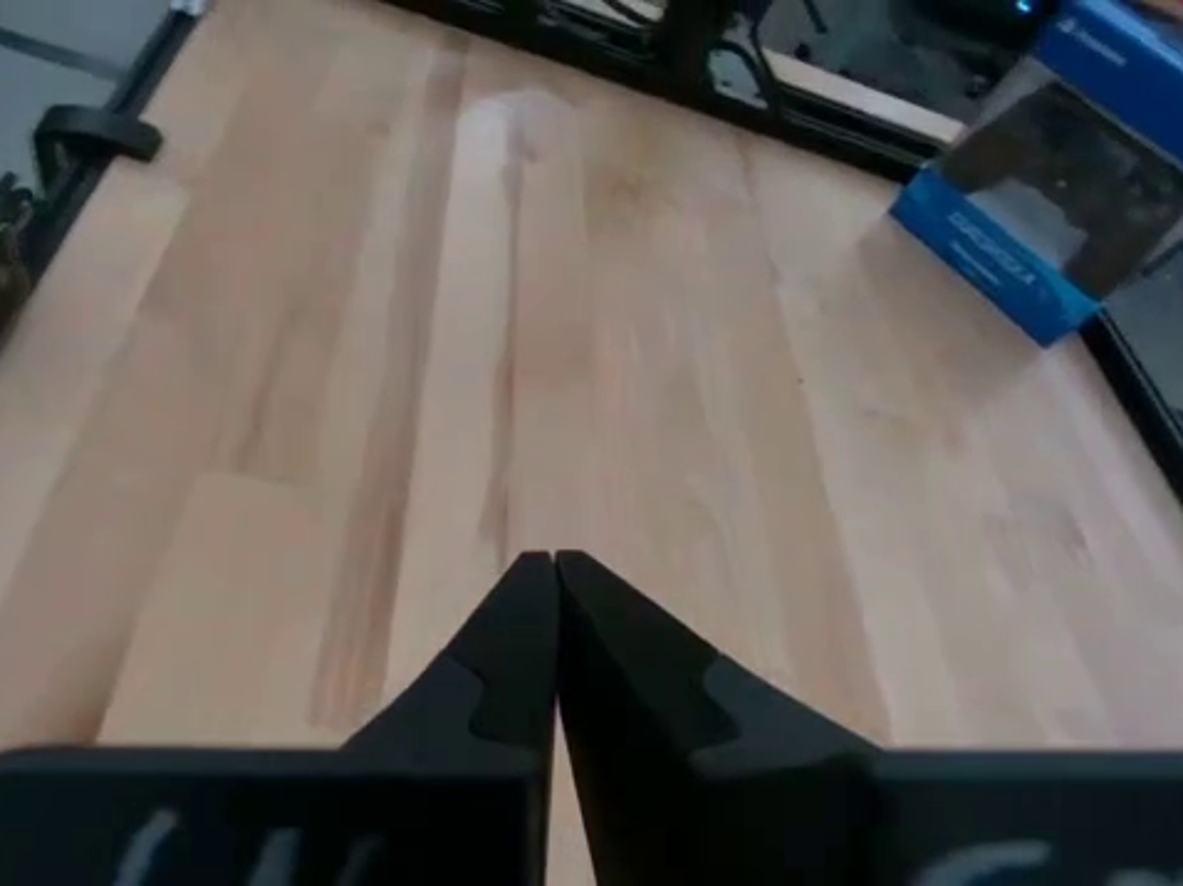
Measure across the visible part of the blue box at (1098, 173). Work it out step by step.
Real size: about 15.8 cm
Endpoints: (998, 85), (1177, 242)
Size in the image = sqrt((1177 - 998)^2 + (242 - 85)^2) = 238 px
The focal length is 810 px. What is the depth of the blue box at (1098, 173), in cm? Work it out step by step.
Depth = focal length * real size / size in the image = 810 * 15.8 / 238 = 53.8 cm
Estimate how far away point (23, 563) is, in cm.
28.7
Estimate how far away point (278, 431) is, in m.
0.353
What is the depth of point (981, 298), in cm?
61.9
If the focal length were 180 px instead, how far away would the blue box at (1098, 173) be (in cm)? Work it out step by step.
Depth = focal length * real size / size in the image = 180 * 15.8 / 238 = 11.9 cm
